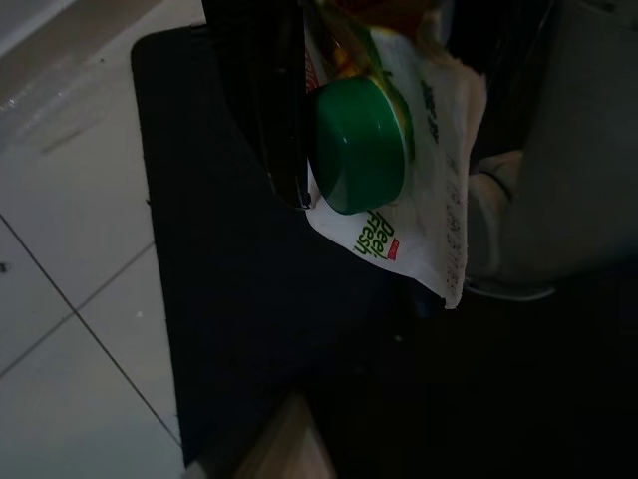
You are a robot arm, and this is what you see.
Q1. Does the spot at pixel (391,237) lie farther from the camera than the spot at pixel (246,399)? Answer in JSON.
A1. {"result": false}

Q2. Which of the spot at pixel (356,148) and the spot at pixel (48,280) is the camera farther from? Answer in JSON.
A2. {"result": "spot at pixel (48,280)"}

Q3. Give me the range from the camera to the spot at pixel (196,319). Measure in cm. Answer in JSON.
A3. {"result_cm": 58.3}

Q4. What distance separates the spot at pixel (166,259) from the camera? Measure in cm. Answer in JSON.
A4. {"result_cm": 60.9}

Q5. Depth of the spot at pixel (273,343) from the viewer? Measure in cm. Answer in JSON.
A5. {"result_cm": 56.1}

Q6. How far is it from the spot at pixel (166,259) over to the spot at pixel (246,399)? Measure in cm. Answer in JSON.
A6. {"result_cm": 24.0}

